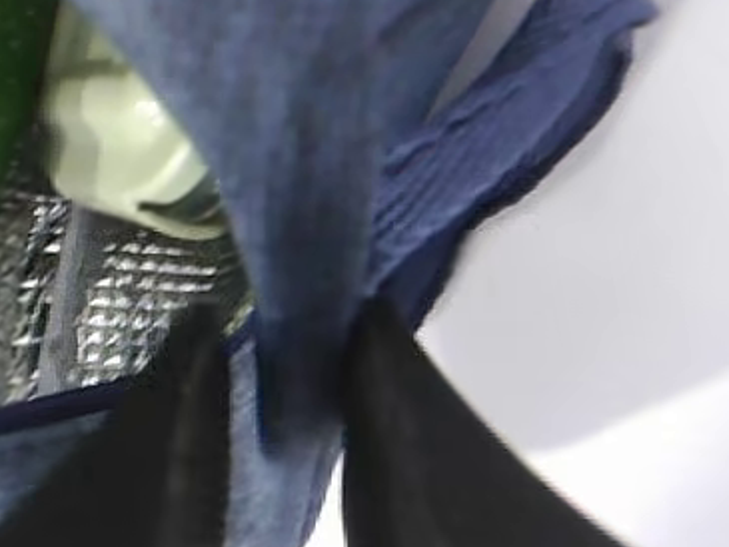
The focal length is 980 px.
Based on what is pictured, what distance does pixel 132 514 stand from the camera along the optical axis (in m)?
0.076

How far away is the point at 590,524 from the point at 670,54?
5.12 inches

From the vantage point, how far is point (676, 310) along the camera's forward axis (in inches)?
7.28

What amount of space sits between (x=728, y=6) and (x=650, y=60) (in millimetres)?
17

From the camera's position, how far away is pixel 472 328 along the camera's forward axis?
0.728 ft

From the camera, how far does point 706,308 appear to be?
18.1 centimetres

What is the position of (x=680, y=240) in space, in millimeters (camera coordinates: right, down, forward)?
(57, -6, 185)

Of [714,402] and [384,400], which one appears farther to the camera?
[714,402]

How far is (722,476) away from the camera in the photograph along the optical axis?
17.6 centimetres

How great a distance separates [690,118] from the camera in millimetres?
184

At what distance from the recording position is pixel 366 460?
9.7 cm

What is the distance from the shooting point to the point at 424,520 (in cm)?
7.6

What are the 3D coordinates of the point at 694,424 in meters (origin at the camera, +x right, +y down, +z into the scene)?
(0.057, 0.026, 0.181)

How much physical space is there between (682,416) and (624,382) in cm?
1.3

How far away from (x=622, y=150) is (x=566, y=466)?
0.205ft

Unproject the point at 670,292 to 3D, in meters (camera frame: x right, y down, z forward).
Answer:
(0.055, 0.003, 0.186)

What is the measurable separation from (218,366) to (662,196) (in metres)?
0.113

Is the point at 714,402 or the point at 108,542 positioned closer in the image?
the point at 108,542

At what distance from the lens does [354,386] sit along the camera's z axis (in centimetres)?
10.3

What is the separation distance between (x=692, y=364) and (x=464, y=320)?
55 mm
